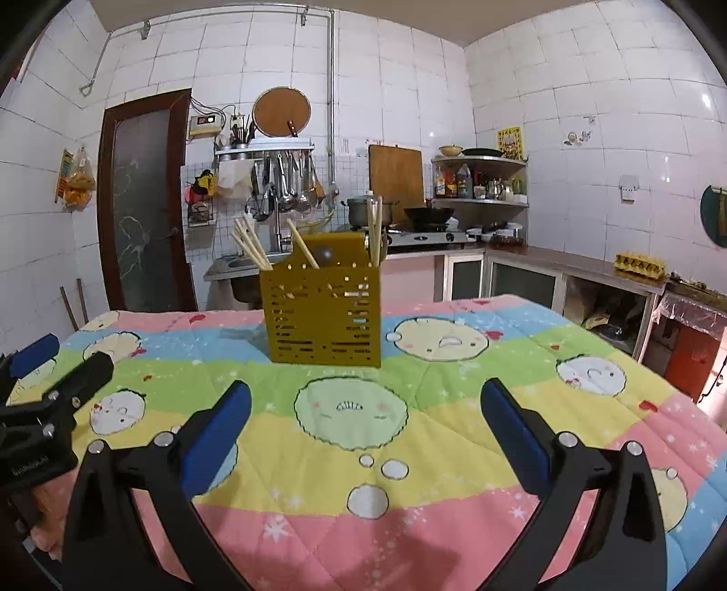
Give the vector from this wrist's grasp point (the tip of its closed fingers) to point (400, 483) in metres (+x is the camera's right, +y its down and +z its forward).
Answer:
(0.026, 0.104, 0.048)

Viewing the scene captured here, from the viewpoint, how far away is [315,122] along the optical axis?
154.5cm

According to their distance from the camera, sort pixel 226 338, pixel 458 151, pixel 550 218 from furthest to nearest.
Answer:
1. pixel 458 151
2. pixel 550 218
3. pixel 226 338

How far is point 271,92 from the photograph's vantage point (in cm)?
135.2

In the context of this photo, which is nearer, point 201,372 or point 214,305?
point 201,372

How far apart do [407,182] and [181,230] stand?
5.157 ft

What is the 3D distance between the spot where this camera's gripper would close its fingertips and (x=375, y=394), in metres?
0.179

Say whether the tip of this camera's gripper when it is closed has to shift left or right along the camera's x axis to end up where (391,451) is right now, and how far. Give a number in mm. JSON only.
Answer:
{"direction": "right", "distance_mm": 21}

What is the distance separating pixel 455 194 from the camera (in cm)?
197.7

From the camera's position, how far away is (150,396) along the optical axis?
261 mm

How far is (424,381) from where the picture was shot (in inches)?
12.26

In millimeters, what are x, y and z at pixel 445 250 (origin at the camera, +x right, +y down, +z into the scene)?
(446, -265, 1484)

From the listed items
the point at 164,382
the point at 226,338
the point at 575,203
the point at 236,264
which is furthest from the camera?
the point at 575,203

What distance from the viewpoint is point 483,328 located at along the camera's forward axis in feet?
1.409

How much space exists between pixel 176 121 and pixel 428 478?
1.989m

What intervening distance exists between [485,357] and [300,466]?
10.40 inches

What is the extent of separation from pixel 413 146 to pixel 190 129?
1.569 m

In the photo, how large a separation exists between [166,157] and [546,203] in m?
2.584

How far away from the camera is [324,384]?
310 millimetres

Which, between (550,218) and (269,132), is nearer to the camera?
(269,132)

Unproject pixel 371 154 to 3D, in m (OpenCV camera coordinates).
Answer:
(0.044, -0.987, 1.742)

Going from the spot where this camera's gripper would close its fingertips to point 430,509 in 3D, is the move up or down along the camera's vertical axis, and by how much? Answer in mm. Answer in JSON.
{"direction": "down", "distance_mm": 111}

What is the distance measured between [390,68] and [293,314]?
2.238 metres

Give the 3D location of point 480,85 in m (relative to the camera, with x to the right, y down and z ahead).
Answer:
(1.051, -1.942, 1.847)

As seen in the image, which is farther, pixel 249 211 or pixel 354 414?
pixel 249 211

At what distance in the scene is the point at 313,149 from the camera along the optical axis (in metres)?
1.524

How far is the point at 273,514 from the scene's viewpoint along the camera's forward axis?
0.149m
